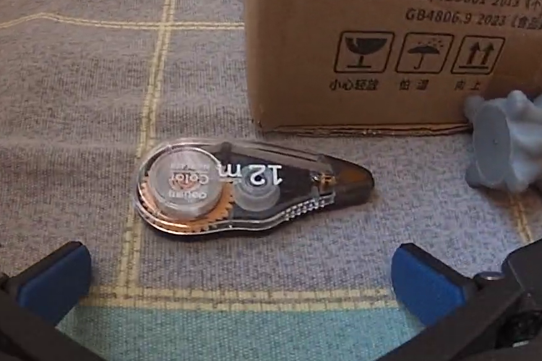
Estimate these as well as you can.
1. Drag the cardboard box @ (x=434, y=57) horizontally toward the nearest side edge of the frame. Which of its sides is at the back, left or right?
left
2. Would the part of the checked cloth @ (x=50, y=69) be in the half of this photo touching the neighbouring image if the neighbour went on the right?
no
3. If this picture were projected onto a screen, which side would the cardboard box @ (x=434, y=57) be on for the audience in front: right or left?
right
